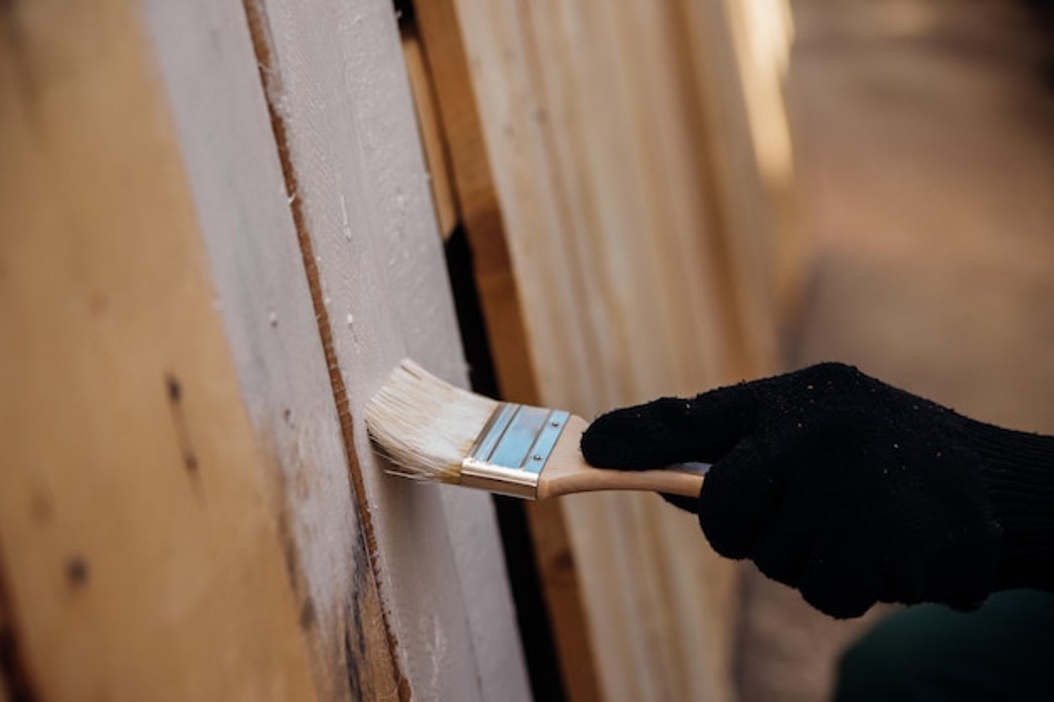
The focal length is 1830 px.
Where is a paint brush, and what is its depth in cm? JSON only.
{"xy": [497, 441], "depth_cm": 79.1}
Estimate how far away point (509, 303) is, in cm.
102.6
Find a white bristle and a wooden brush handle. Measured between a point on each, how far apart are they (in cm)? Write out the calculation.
White bristle: at (426, 423), depth ~ 78.7 cm
Wooden brush handle: at (600, 478), depth ~ 78.1 cm
Difference across the image ~ 7.8 cm
Depth difference = 78.7 - 78.1 = 0.6 cm
Distance = sqrt(difference across the image**2 + depth difference**2) = sqrt(7.8**2 + 0.6**2) = 7.8 cm
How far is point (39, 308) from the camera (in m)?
0.582
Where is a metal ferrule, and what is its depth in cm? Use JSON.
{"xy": [512, 450], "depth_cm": 78.9}
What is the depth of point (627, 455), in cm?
77.6
